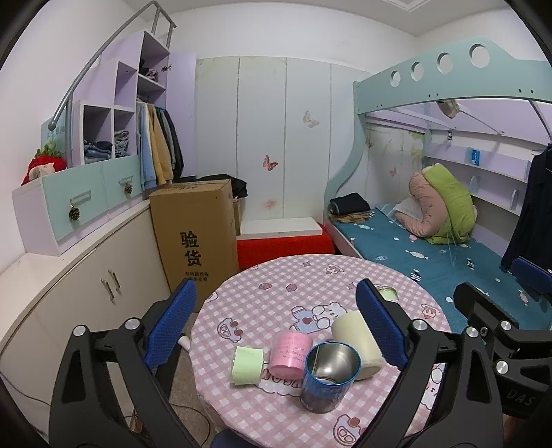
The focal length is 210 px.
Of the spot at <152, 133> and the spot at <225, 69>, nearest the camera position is the spot at <152, 133>.
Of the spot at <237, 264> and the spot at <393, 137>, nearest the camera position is the spot at <237, 264>.
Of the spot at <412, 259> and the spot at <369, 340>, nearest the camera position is the spot at <369, 340>.
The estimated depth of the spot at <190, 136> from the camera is 5 ft.
